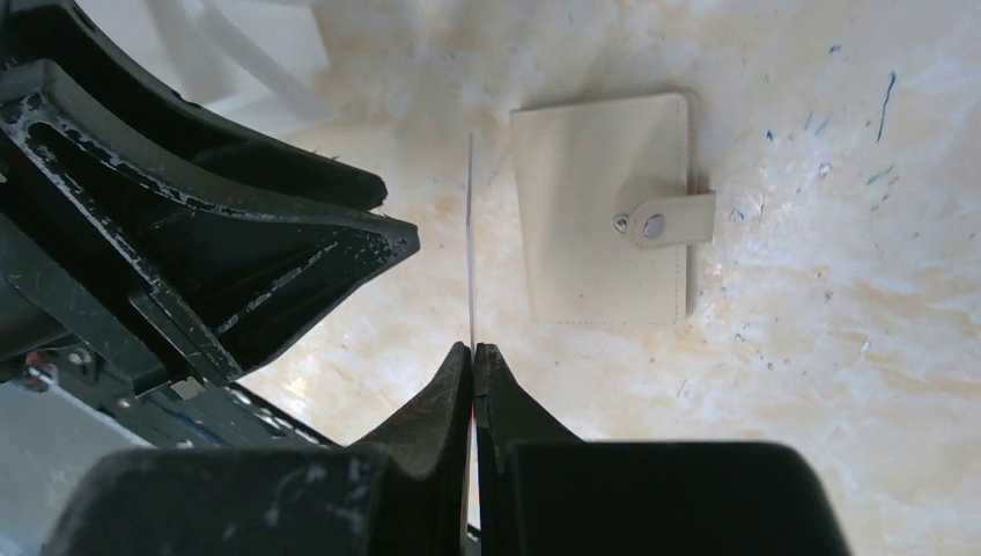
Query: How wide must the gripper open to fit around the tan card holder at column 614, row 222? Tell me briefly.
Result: Roughly 86 millimetres.
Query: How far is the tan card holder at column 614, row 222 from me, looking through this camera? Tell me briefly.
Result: Looks like 222 millimetres.
